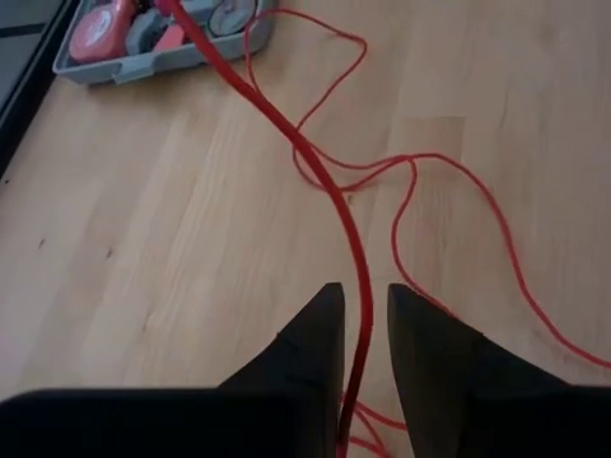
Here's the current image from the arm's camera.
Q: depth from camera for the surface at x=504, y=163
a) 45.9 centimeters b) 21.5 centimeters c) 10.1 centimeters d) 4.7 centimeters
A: b
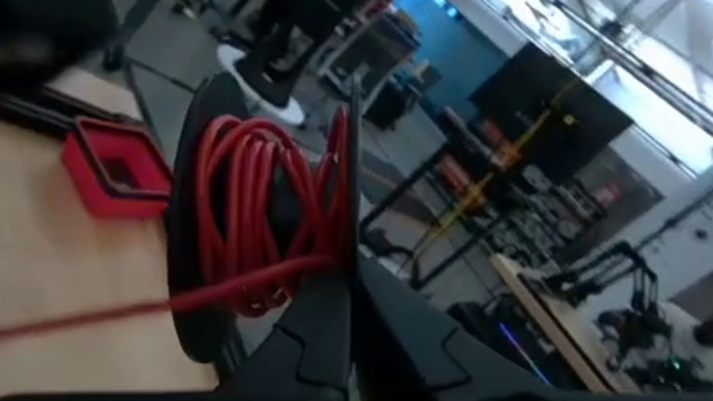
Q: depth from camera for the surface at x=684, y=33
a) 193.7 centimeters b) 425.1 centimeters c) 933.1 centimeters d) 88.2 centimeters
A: b
